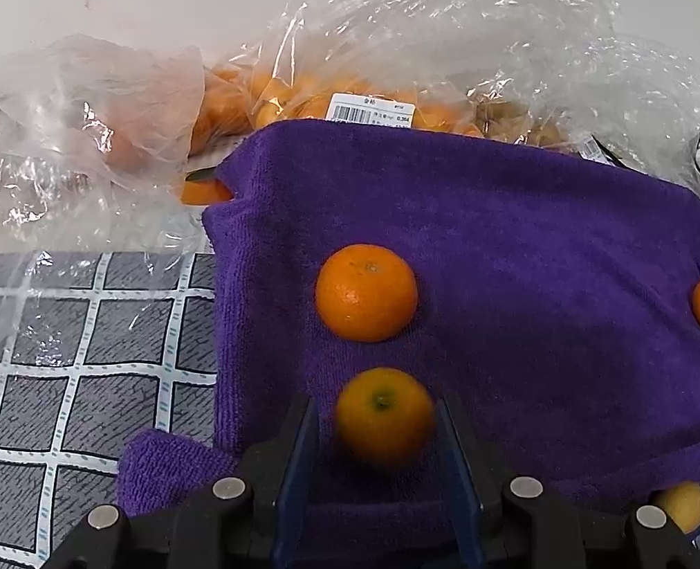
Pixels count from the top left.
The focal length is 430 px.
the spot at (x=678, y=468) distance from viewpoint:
0.108 m
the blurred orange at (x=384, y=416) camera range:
0.118 m
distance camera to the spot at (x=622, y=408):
0.160 m
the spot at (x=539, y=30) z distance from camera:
0.286 m
